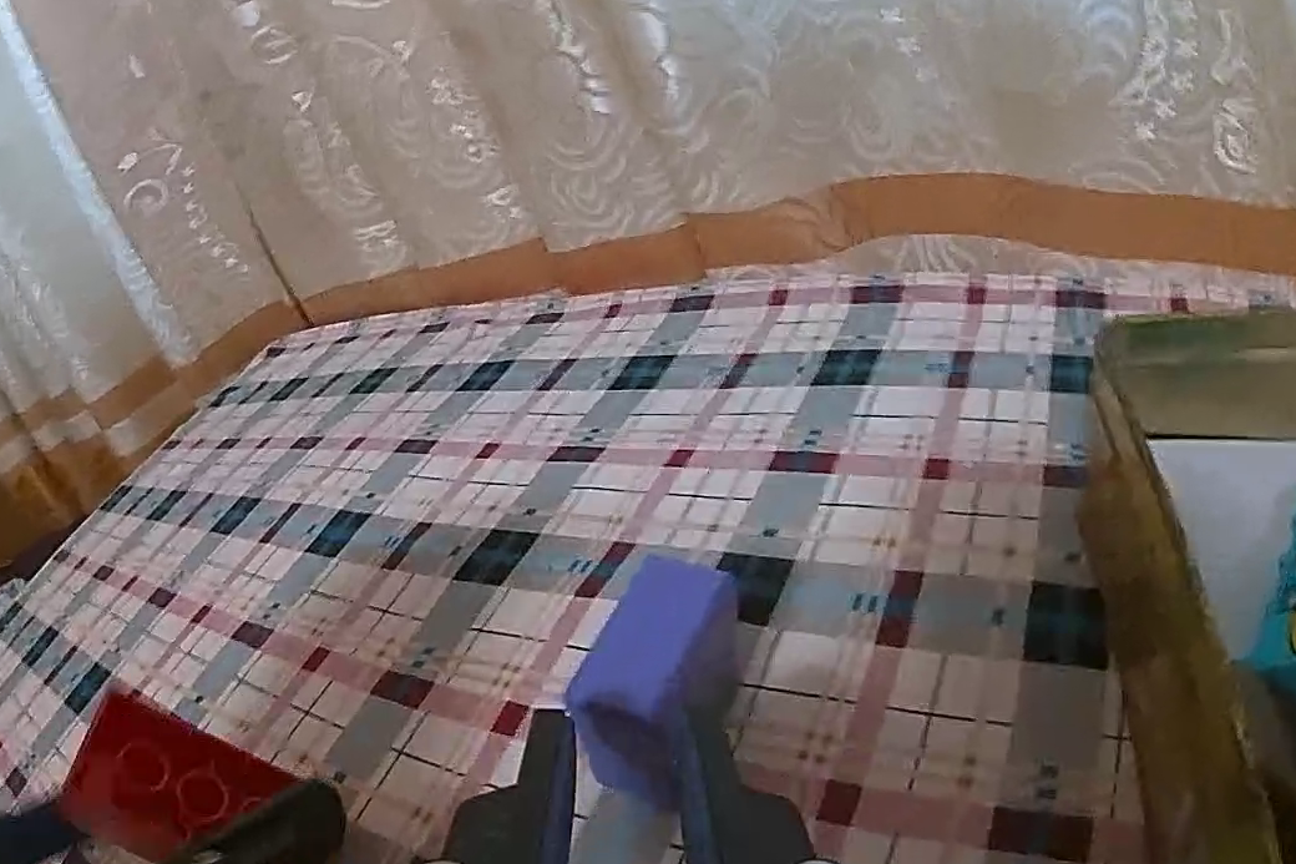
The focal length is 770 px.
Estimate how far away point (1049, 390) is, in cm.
21.8
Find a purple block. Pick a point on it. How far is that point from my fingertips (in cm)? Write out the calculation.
Where the fingertips would meet: pixel (624, 747), depth: about 12.9 cm
Purple block: pixel (661, 657), depth: about 14.1 cm
Forward = object depth - fingertip depth = 14.1 - 12.9 = 1.2 cm
Right of the fingertips: about 0.7 cm
Down from the fingertips: about -1.4 cm
Straight-line distance = sqrt(forward^2 + right^2 + down^2) = sqrt(1.2^2 + 0.7^2 + (-1.4)^2) = 2.0 cm
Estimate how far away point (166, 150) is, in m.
0.409
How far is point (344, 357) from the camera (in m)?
0.442
